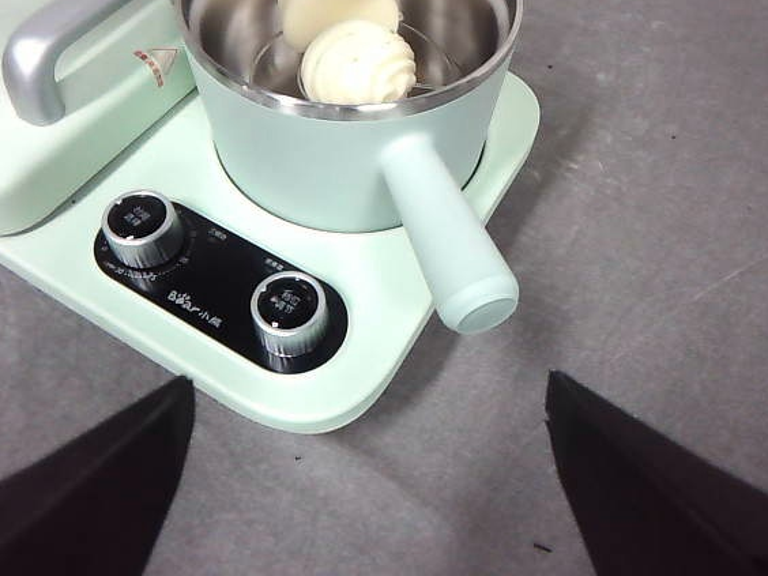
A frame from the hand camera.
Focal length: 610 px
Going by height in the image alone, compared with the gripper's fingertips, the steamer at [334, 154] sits higher.
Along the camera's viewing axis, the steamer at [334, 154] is 10.3 inches out.
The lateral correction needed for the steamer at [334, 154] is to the left.
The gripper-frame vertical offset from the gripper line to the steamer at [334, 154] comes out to 0.6 inches up.
